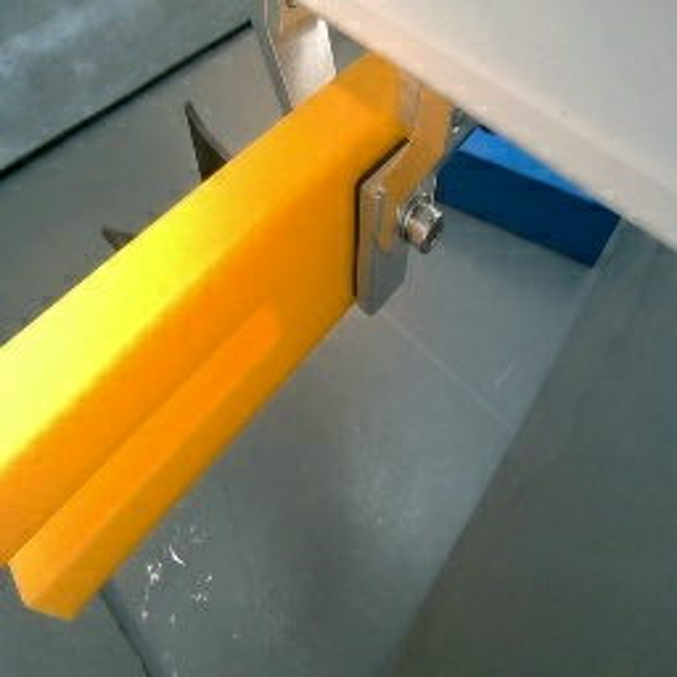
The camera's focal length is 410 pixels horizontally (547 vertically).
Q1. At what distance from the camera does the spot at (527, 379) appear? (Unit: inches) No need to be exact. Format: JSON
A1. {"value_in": 13}

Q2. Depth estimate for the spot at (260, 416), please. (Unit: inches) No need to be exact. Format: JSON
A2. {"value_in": 12}

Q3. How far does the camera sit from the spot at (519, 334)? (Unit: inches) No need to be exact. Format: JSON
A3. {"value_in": 13}

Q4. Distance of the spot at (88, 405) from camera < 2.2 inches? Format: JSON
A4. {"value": false}

